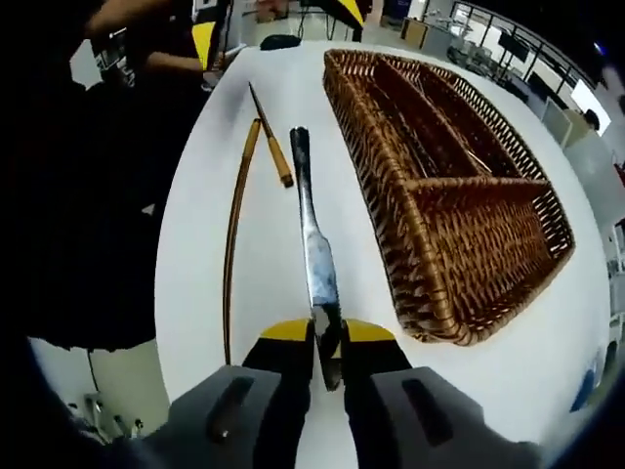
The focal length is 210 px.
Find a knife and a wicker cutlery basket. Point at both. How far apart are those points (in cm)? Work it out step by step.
Knife: pixel (317, 253), depth ≈ 14.4 cm
Wicker cutlery basket: pixel (472, 227), depth ≈ 15.2 cm
Offset across the image ≈ 14.0 cm
Depth offset = 15.2 − 14.4 = 0.8 cm
Straight-line distance = √(offset across the image² + depth offset²) = √(14.0² + 0.8²) = 14.0 cm
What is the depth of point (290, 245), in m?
0.147
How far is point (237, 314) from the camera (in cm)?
12.5
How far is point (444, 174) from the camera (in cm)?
16.5
